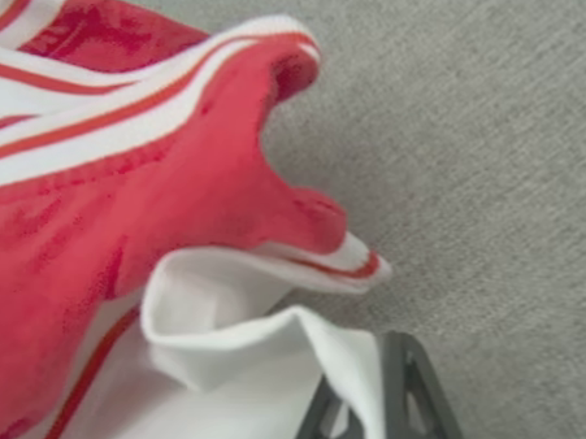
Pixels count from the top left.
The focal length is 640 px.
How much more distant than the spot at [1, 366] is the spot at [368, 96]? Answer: ~0.042 m
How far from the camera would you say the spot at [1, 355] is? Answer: ~0.124 m
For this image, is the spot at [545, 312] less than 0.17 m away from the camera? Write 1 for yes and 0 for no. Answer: 1
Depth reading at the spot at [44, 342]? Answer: ~0.124 m
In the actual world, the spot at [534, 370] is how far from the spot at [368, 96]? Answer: ~0.084 m
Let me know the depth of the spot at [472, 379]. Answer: ~0.116 m
